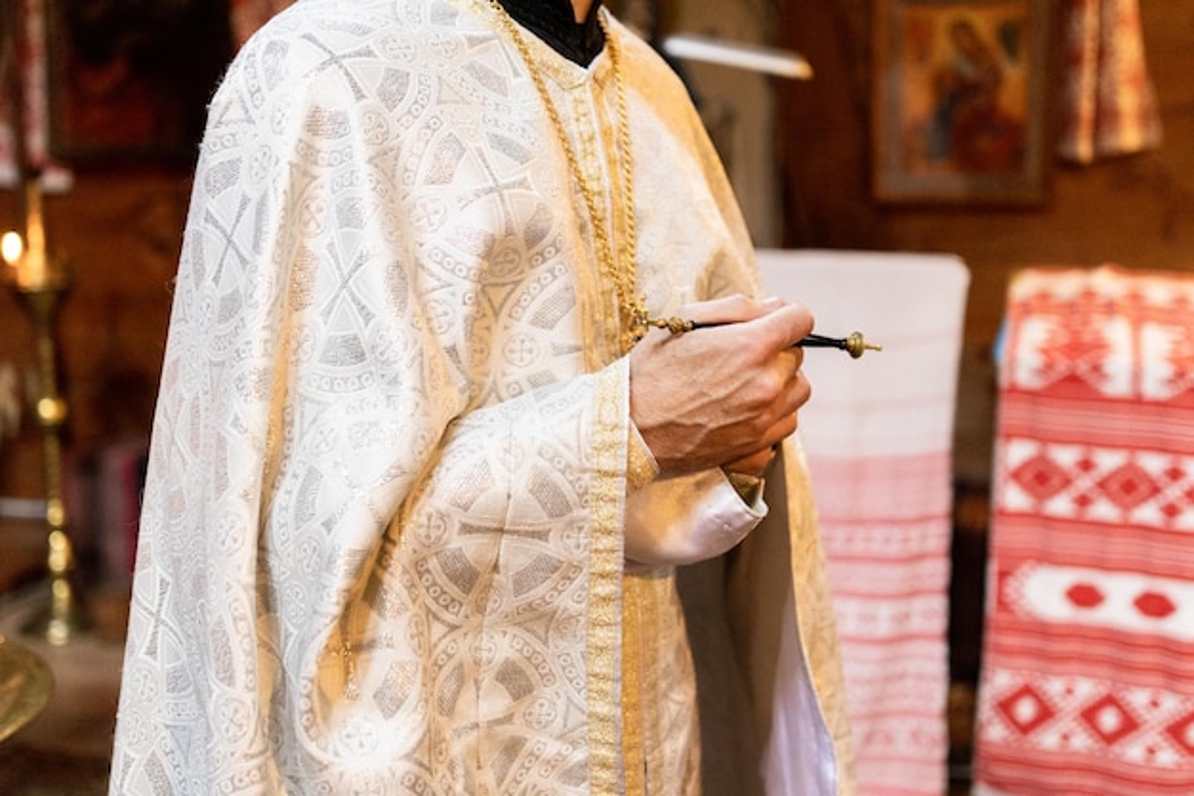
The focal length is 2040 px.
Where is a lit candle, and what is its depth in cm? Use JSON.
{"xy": [33, 241], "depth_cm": 258.7}
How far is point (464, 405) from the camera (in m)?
1.29
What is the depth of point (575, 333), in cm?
132.2
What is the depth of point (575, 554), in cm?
129.3
